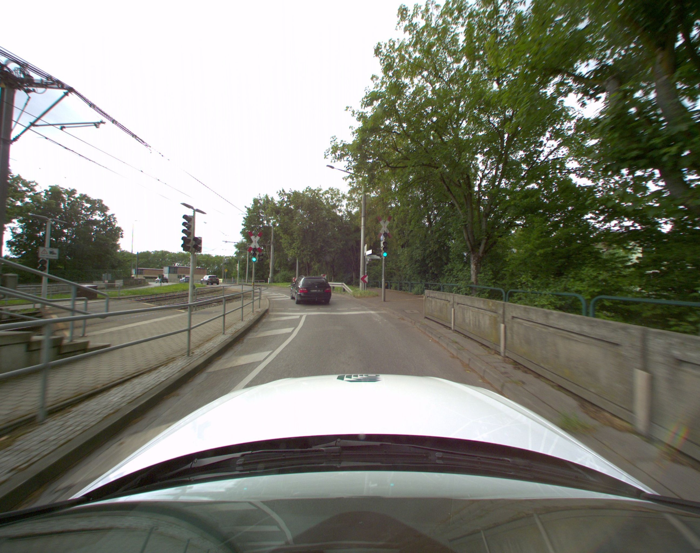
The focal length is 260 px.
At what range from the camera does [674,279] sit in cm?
514

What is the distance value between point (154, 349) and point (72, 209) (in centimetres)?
3139

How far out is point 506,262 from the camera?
797cm

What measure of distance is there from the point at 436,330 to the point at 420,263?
11.7 meters

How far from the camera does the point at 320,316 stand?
9.65 m

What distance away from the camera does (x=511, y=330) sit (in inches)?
160

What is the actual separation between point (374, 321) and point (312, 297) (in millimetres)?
4807

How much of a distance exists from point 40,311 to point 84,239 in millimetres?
23193

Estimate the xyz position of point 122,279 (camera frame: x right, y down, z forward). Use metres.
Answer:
(-32.89, 0.56, 37.01)

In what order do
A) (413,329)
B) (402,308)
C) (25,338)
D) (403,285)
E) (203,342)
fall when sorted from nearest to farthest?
(25,338), (203,342), (413,329), (402,308), (403,285)

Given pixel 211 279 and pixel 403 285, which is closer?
pixel 403 285

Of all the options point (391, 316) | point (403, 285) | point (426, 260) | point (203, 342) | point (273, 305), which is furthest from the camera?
point (403, 285)

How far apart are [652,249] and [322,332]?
797 cm

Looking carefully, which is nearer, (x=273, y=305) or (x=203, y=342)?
(x=203, y=342)

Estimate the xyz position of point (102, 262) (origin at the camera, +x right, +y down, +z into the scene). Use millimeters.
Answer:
(-29946, -1416, 31052)

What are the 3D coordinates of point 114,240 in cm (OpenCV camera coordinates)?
(-2852, -400, 3106)

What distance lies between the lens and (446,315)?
6.90 meters

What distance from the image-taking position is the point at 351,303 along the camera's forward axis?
13602 millimetres

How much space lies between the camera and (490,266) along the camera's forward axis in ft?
41.7

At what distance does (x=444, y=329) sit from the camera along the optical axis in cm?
650

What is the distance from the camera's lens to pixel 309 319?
8.97 m

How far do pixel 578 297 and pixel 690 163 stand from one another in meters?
3.86

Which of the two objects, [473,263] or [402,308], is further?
[473,263]
